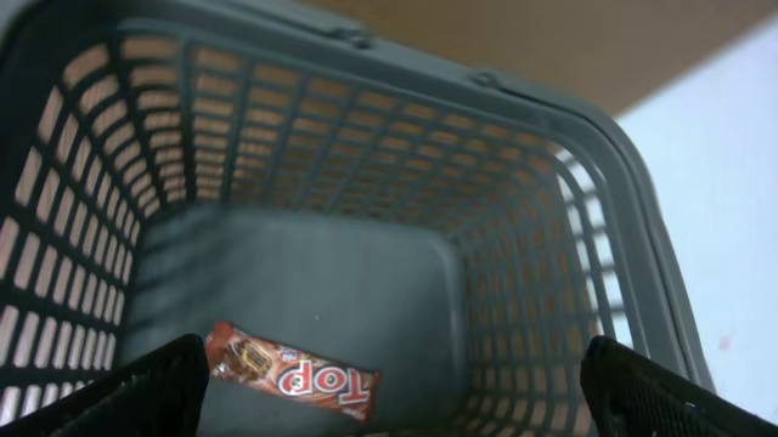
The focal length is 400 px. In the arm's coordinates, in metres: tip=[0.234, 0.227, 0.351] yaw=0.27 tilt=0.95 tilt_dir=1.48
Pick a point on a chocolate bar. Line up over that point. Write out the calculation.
Chocolate bar: at (252, 362)
Going straight down, the gripper lands at: (236, 379)
Offset right in the image ≈ 0.012 m
Offset up in the image ≈ 0.015 m
Image right, in the arm's axes = (cos(yaw), sin(yaw)) = (cos(0.27), sin(0.27)) = (0.964, 0.267)
Image up, in the arm's axes = (-sin(yaw), cos(yaw)) = (-0.267, 0.964)
Move = offset right × image right + offset up × image up = 0.012 × (0.964, 0.267) + 0.015 × (-0.267, 0.964) = (0.008, 0.018) m
Target = tip + move = (0.234, 0.227) + (0.008, 0.018) = (0.242, 0.245) m
Length of the move = √(0.008² + 0.018²) = 0.01970 m
Lined up already (within 0.02 m)? 0.01970 < 0.02, so yes
